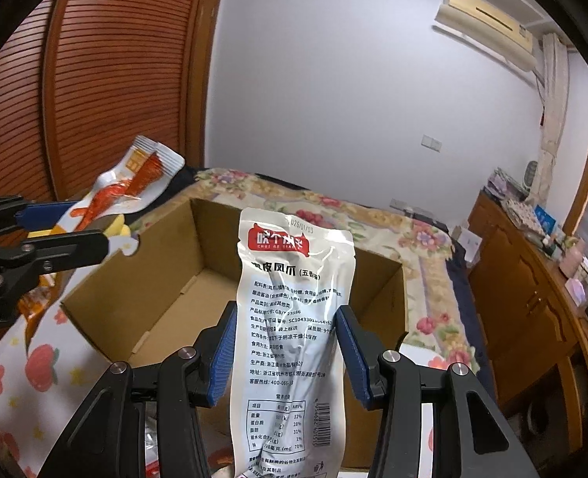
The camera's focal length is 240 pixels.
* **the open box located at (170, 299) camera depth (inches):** 12.0
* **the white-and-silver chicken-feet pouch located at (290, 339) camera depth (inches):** 4.0
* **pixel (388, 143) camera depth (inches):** 66.7
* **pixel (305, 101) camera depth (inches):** 66.5
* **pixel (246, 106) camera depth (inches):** 71.9
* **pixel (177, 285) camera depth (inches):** 12.6
